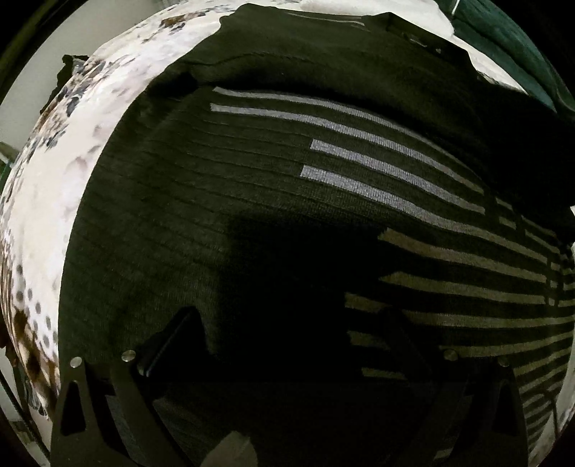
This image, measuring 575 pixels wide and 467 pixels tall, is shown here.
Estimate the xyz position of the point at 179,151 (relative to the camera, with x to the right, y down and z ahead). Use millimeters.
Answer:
(-84, -70, 139)

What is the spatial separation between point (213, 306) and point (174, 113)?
0.550ft

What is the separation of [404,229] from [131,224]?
17.8 cm

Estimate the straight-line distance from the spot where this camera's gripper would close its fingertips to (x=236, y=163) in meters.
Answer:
0.093

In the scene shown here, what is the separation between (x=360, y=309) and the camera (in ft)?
0.363

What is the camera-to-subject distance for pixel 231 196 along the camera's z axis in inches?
4.96

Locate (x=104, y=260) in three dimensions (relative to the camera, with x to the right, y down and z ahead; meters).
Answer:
(-0.135, 0.011, 0.117)

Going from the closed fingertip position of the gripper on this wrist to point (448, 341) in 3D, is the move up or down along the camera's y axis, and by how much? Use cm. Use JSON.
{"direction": "down", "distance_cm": 2.3}

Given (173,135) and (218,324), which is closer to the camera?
(218,324)

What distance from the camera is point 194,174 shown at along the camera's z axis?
13.2 cm

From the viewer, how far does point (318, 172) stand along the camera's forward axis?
0.419 ft

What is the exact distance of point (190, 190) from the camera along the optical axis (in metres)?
0.129

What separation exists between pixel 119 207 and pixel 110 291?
0.207ft

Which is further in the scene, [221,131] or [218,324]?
[221,131]

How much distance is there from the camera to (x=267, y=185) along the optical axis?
127mm

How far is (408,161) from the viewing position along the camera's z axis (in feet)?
0.420

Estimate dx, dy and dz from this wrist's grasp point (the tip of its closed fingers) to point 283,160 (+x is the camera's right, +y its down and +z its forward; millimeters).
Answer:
(-5, -87, 0)

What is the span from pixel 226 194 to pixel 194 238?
3.2cm

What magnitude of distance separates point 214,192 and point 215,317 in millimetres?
74

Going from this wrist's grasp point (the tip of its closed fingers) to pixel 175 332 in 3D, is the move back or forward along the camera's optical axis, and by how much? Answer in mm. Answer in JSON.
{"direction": "back", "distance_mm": 44}

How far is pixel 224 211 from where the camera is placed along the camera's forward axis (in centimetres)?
12.4

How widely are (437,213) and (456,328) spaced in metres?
0.074

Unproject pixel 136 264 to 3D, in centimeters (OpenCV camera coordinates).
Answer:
(-10.1, 1.3, 11.8)

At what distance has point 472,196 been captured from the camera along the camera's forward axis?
12.1cm
